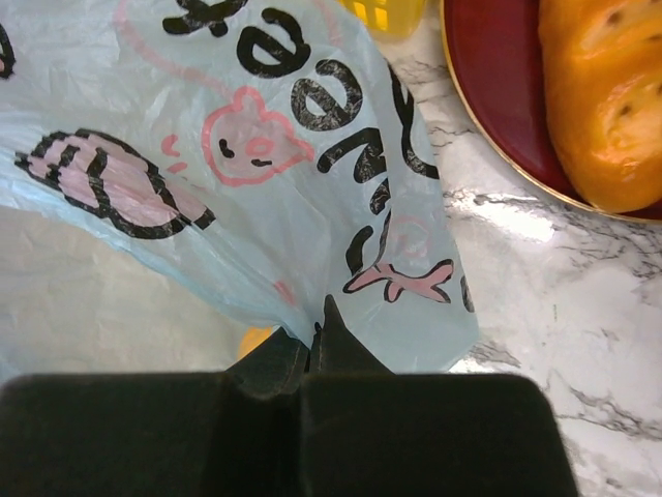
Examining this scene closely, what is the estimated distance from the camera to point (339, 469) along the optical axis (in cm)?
2.9

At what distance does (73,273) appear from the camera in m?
0.383

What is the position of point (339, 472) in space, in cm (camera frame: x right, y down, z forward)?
(0.0, 1.6, 2.9)

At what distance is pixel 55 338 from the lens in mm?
395

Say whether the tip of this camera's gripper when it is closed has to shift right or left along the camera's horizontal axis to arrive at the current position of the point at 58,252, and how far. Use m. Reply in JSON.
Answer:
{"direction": "left", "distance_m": 0.257}

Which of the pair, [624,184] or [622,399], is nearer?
[624,184]

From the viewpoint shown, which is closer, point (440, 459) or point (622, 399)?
point (440, 459)

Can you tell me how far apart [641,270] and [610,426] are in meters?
0.119

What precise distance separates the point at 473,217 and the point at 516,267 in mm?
49

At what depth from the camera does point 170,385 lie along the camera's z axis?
0.034m

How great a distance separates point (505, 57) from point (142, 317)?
369mm

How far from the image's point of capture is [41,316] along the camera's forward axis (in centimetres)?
39.5

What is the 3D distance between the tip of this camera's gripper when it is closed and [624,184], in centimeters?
21.2

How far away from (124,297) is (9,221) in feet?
0.467

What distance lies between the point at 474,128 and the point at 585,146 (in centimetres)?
8.0

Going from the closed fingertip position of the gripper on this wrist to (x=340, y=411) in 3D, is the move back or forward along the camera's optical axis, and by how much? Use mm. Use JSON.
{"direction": "back", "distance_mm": 117}

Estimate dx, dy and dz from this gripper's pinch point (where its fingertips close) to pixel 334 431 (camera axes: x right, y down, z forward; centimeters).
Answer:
(0.6, -0.6, -11.8)

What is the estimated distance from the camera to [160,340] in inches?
14.63

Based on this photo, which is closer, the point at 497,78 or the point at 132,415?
the point at 132,415

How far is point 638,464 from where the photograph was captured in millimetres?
301

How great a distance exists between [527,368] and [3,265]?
49.0 cm

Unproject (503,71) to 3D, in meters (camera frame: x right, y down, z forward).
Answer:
(0.121, -0.127, 0.287)

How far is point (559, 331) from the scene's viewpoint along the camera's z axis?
303mm

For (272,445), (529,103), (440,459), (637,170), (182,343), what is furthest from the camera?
(182,343)

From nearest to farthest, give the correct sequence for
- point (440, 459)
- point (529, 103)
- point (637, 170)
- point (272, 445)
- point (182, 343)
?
point (440, 459) → point (272, 445) → point (637, 170) → point (529, 103) → point (182, 343)

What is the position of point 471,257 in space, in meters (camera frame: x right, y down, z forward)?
(0.105, 0.005, 0.310)

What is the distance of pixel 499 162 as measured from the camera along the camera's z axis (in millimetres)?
300
